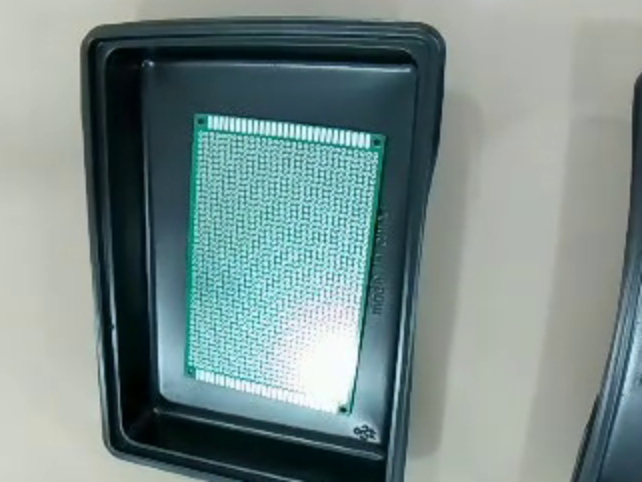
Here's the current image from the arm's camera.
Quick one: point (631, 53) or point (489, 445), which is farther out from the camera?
point (489, 445)

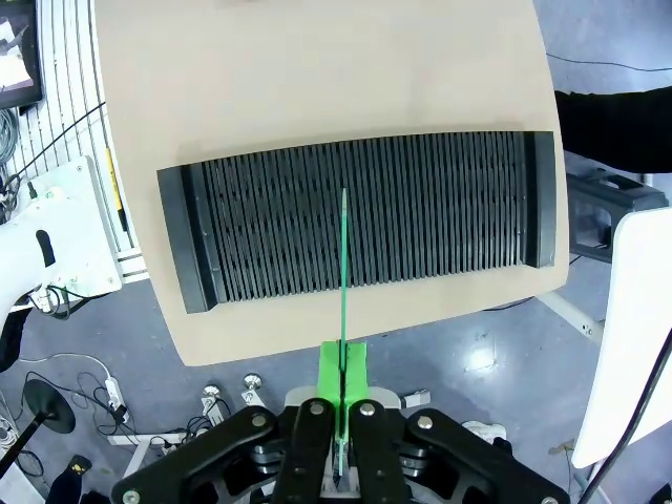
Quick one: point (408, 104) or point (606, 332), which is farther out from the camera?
point (606, 332)

